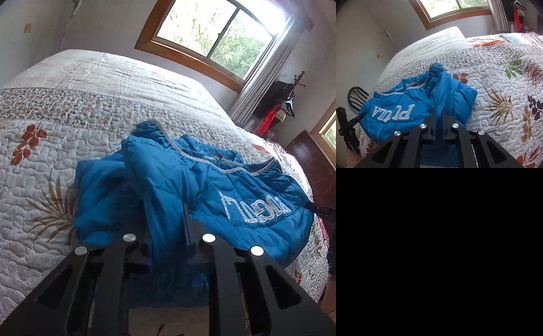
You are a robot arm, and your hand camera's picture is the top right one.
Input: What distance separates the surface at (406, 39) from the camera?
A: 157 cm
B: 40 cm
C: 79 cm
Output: A
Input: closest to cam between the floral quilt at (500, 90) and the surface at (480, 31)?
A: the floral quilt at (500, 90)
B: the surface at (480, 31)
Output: A
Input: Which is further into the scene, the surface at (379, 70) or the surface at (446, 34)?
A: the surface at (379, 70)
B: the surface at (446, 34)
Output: A
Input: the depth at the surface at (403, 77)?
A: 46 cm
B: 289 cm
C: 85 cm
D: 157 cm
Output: A
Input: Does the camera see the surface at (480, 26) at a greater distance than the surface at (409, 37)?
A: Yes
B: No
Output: B
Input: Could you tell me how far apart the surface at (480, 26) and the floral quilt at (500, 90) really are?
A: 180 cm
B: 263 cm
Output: A
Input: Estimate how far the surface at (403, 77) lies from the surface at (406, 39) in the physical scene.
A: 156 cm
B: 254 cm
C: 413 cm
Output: A
